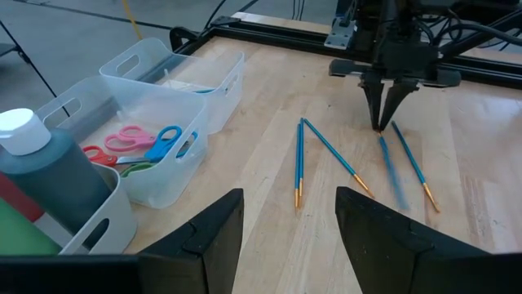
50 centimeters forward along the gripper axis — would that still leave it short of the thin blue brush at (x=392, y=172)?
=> no
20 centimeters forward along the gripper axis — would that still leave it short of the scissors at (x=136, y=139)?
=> yes
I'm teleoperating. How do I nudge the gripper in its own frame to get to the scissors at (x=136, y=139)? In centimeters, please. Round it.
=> left by 20 centimeters, down by 6 centimeters, forward by 27 centimeters
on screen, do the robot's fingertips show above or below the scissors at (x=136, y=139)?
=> below
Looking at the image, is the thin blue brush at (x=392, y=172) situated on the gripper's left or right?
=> right
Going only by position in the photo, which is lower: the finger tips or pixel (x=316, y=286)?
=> pixel (x=316, y=286)
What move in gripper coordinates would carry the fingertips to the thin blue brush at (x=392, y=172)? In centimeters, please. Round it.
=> right by 17 centimeters, down by 10 centimeters, forward by 24 centimeters
